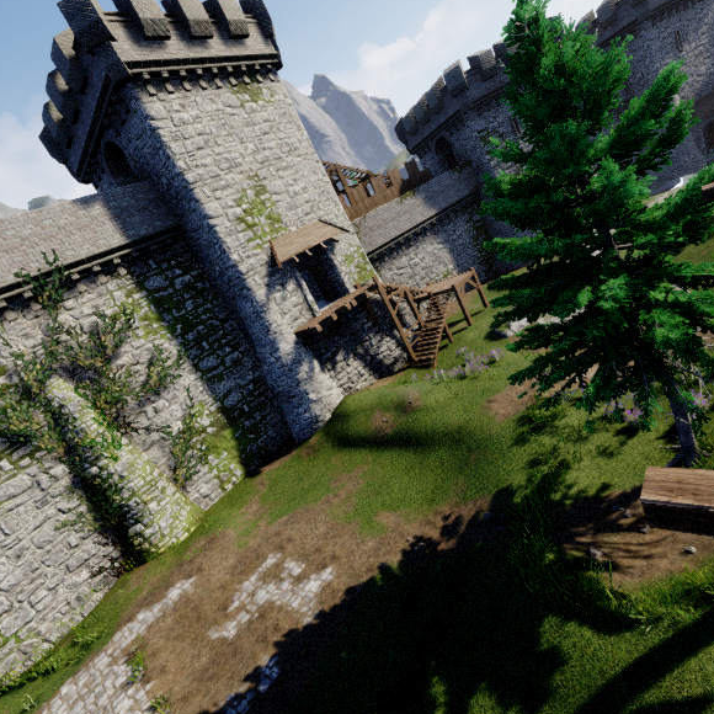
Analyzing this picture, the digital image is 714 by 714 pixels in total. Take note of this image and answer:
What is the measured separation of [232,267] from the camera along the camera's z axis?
20784 mm

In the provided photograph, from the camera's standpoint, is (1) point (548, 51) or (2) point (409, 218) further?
(2) point (409, 218)

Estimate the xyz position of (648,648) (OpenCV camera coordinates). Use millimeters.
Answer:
(4981, 4996, 6754)

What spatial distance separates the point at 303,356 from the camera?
22186 millimetres

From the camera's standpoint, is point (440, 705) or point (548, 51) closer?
point (548, 51)

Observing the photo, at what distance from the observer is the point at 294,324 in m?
22.7

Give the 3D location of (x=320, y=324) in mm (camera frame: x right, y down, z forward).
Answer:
(-2106, -1842, 22770)

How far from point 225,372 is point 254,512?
8.01 metres

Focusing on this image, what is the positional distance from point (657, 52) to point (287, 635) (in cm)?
5388

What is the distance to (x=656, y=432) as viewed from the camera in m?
11.7

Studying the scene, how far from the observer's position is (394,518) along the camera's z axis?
14.3 meters

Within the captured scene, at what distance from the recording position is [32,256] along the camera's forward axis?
16.8 meters

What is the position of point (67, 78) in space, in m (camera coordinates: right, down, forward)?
(-14.01, -13.44, 19.01)

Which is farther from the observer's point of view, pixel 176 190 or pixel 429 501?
pixel 176 190

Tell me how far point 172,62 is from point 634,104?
20.8m

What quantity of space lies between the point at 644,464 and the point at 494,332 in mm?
15467

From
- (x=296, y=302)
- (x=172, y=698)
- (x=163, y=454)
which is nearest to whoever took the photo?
(x=172, y=698)

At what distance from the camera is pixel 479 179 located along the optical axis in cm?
3545

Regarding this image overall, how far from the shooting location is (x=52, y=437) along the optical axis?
54.3ft

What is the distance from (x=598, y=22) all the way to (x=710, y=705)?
2106 inches

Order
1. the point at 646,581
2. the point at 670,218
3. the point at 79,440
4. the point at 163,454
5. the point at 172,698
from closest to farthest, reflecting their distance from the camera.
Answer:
the point at 670,218 < the point at 646,581 < the point at 172,698 < the point at 79,440 < the point at 163,454

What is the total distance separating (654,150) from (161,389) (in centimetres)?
2078

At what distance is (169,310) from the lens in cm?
2089
